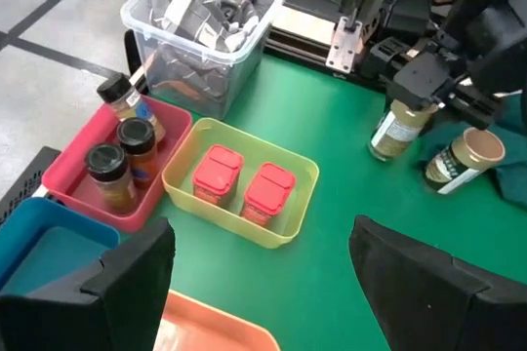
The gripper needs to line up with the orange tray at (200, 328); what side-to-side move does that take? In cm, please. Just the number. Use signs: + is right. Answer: -4.8
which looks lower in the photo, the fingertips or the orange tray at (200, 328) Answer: the orange tray at (200, 328)
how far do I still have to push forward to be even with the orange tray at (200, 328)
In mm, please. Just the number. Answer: 189
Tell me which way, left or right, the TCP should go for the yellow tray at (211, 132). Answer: left
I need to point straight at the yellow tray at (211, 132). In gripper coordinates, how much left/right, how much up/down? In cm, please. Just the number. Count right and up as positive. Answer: (-4.3, -4.2)
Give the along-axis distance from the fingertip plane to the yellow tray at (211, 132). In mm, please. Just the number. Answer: 373
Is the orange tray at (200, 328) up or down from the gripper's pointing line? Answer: down
